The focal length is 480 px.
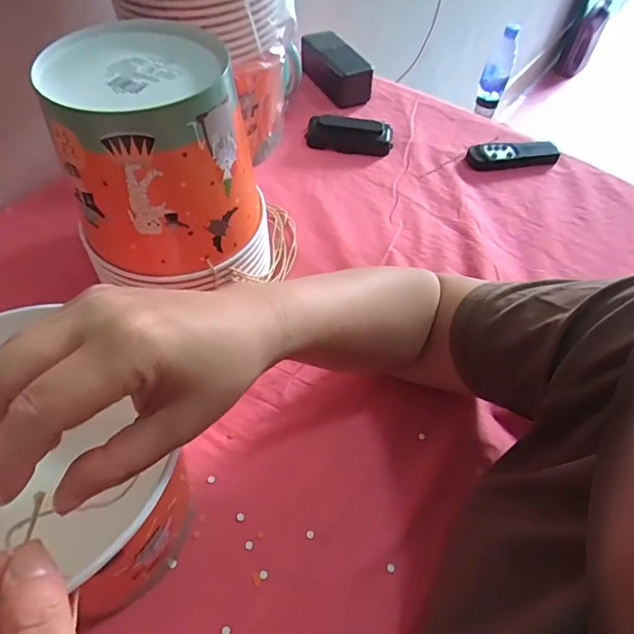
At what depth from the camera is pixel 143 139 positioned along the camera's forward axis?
0.303 m

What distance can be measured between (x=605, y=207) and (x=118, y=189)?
54.0 centimetres

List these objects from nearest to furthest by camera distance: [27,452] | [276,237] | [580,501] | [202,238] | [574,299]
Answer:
[27,452], [580,501], [574,299], [202,238], [276,237]

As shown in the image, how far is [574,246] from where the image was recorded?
1.721 feet

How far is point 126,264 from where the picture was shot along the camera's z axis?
38.0 centimetres

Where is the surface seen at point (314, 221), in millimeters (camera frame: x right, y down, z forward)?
(-2, -104, 522)

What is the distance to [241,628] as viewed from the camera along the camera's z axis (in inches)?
11.97

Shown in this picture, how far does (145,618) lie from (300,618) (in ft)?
0.317

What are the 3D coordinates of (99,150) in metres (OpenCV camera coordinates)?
(-0.140, -0.107, 0.309)

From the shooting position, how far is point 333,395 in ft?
1.300

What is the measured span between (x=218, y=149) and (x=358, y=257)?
19.8 cm

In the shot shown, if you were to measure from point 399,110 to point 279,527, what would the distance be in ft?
1.883

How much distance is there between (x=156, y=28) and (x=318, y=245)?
0.773ft

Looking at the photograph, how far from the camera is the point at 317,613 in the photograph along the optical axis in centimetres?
31.2

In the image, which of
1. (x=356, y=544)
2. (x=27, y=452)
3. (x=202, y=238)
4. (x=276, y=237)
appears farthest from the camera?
(x=276, y=237)

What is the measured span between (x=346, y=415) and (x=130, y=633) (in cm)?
20.2

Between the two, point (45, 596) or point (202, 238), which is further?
point (202, 238)

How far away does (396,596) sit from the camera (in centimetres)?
31.7

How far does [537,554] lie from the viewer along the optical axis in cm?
25.0

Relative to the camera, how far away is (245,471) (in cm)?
36.2

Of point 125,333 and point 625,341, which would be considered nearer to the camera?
point 125,333

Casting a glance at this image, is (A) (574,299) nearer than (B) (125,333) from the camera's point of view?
No

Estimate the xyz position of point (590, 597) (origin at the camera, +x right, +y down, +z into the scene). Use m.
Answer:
(0.124, 0.127, 0.218)
